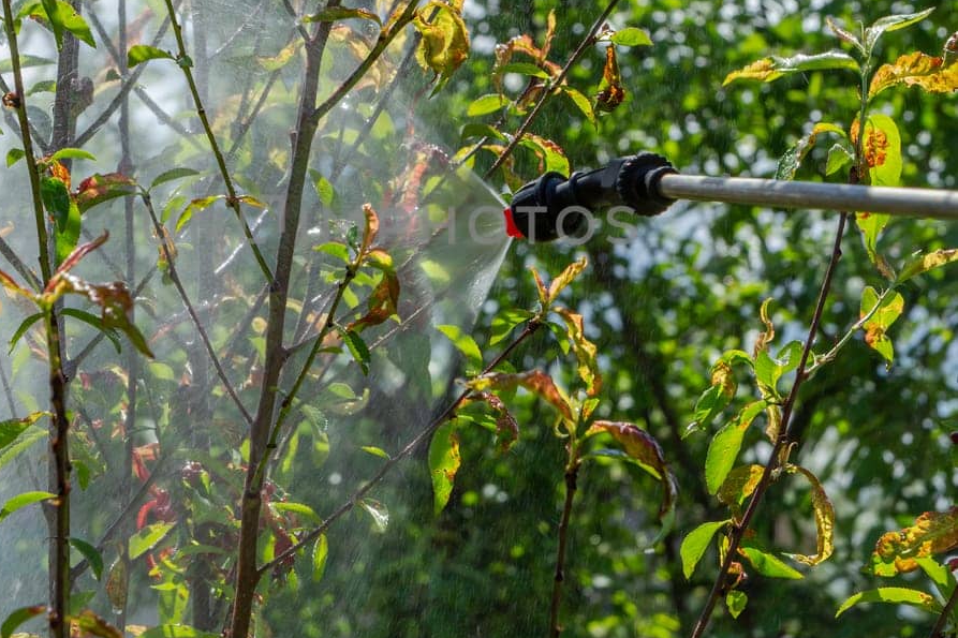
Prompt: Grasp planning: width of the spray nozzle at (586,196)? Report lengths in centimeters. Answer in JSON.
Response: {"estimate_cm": 3.0}

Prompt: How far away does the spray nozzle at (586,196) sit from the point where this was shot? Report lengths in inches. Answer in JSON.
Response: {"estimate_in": 45.5}

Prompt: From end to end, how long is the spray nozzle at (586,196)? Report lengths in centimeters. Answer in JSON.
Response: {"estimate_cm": 8.3}

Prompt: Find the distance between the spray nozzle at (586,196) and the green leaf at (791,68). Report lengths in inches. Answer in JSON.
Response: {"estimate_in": 4.8}

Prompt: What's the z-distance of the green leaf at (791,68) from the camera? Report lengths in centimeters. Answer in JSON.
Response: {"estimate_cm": 118.3}

